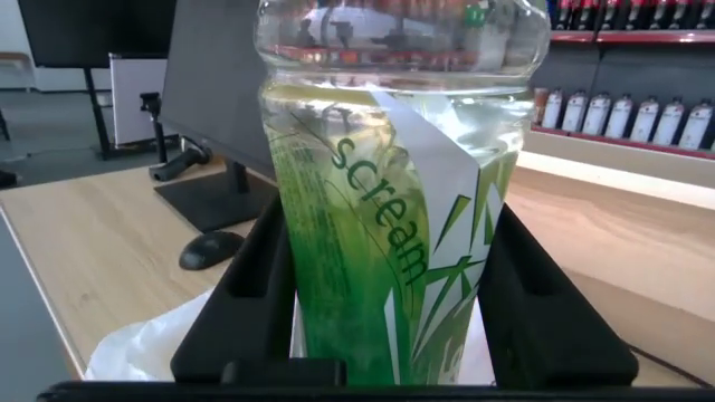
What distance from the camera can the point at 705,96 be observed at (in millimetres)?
1400

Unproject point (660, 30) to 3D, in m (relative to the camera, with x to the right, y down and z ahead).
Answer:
(1.155, -0.642, 1.355)

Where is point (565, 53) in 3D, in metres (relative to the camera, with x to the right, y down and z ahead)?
(0.988, -0.691, 1.683)

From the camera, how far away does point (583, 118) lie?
161.5 centimetres

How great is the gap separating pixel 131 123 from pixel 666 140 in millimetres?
1905

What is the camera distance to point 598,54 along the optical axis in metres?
1.601

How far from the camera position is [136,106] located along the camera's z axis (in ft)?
3.513

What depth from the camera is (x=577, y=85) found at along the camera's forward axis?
169.2 centimetres

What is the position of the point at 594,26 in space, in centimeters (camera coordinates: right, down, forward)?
(99.0, -72.0, 147.9)

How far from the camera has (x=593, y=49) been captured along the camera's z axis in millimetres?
1610

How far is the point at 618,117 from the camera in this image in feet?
4.884

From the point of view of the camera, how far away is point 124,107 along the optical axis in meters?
1.052

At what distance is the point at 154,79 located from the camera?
107.2cm
